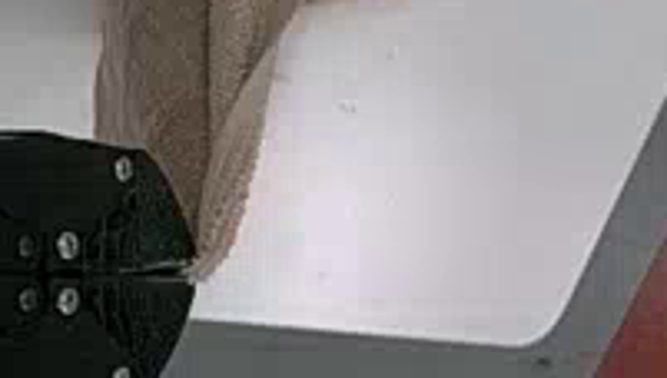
<question>Please estimate how far point [472, 137] lies from point [612, 363]. Report lengths in centimeters. No need to be exact.</question>
<answer>about 202 centimetres</answer>
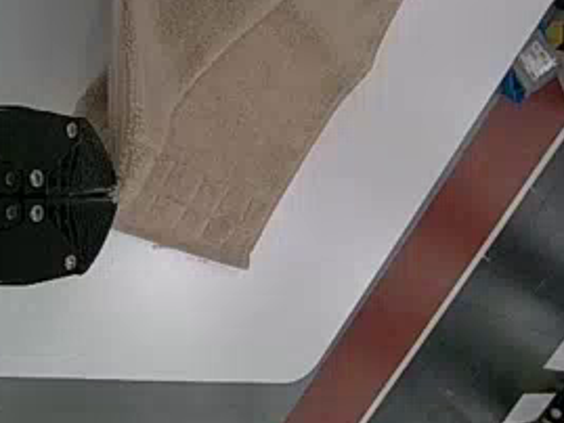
<question>Please estimate how far point [68, 401] lies from point [204, 346]. Report lengths in centimeters. No need to be exact.</question>
<answer>about 128 centimetres</answer>
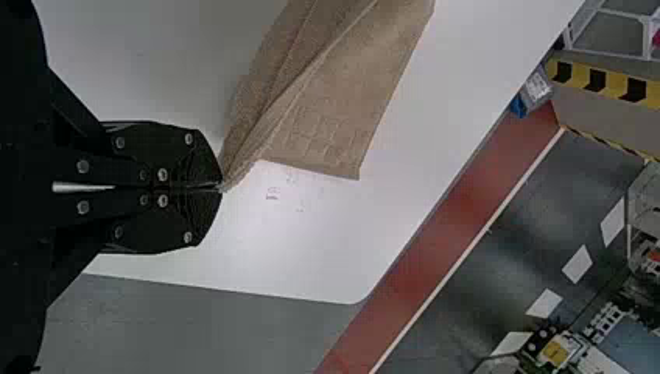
<question>Please estimate how far point [467, 332] lies from point [509, 49]. Report lengths in centimeters. No need to be exact.</question>
<answer>about 449 centimetres</answer>
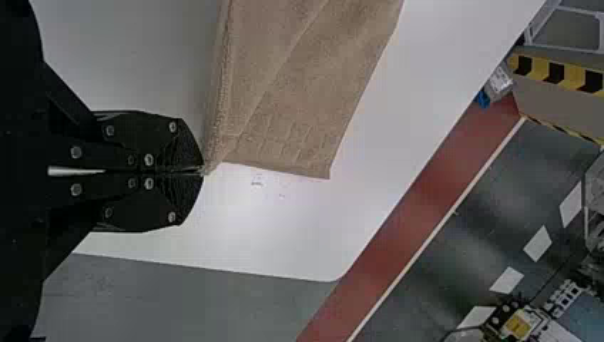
<question>Please estimate how far point [322, 255] lies from point [383, 299]. Report lengths in centimeters. No need to be exact.</question>
<answer>about 282 centimetres</answer>
